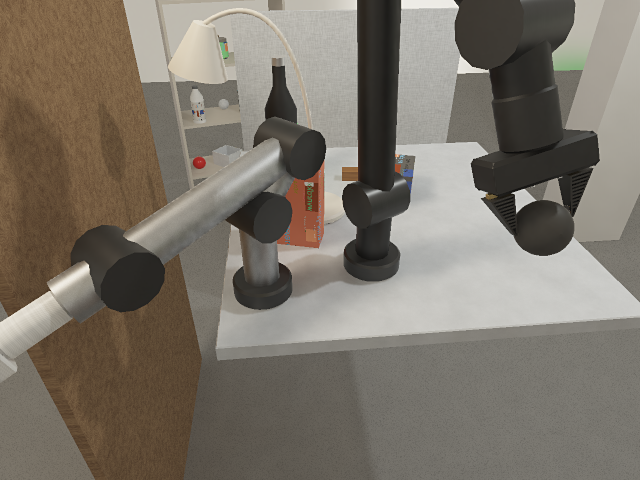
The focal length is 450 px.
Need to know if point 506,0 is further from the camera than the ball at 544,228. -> nope
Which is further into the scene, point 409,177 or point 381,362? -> point 381,362
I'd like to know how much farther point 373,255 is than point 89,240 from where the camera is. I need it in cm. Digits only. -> 27.6
